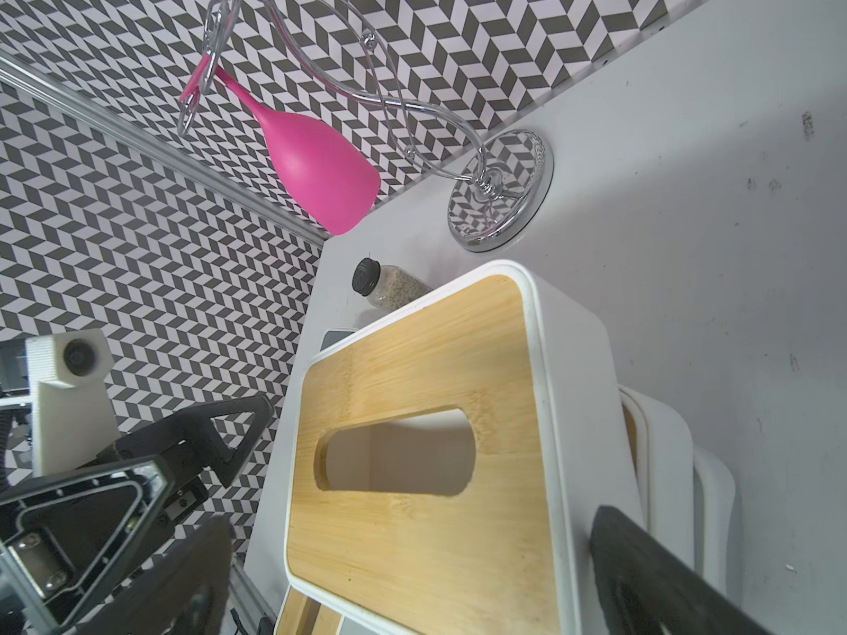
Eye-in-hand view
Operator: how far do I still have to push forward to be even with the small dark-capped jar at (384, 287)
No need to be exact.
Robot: Around 35 centimetres to go.
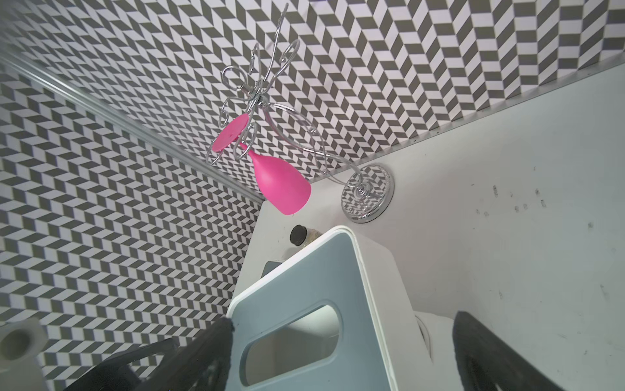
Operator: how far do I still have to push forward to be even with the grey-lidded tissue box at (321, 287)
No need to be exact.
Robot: Around 7 centimetres to go.
